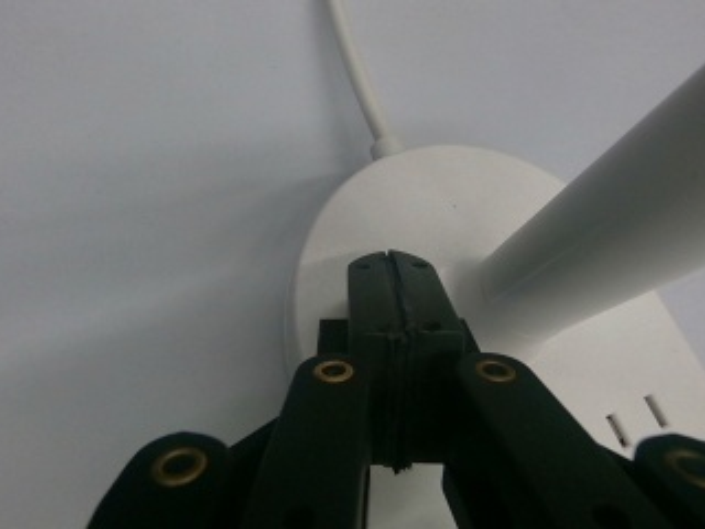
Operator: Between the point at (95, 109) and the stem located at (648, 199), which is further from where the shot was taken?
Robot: the point at (95, 109)
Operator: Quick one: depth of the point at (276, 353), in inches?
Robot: about 5.4 in
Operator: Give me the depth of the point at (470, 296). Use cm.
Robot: about 10.0 cm
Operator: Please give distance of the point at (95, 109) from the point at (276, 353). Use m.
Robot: about 0.100 m
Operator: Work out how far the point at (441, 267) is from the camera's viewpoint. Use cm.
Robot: about 12.1 cm
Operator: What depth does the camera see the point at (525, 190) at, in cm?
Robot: about 13.7 cm
